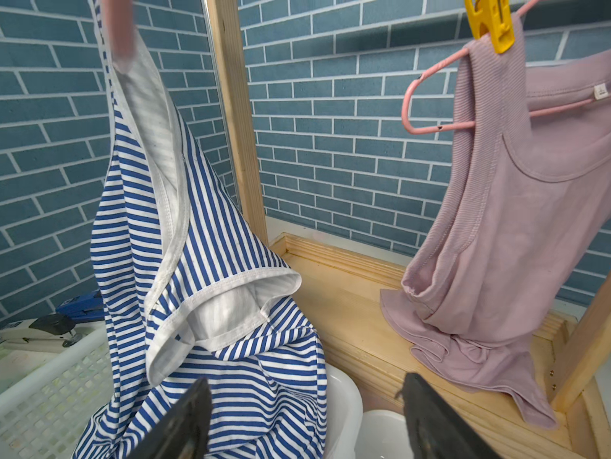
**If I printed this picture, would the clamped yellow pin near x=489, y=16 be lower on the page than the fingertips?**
no

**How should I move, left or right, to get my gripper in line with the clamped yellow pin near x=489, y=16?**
right

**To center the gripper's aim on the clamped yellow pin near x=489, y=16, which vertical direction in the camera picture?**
up

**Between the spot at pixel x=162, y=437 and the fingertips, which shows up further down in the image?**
the spot at pixel x=162, y=437

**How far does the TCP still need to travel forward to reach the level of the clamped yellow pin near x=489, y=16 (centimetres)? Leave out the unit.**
14

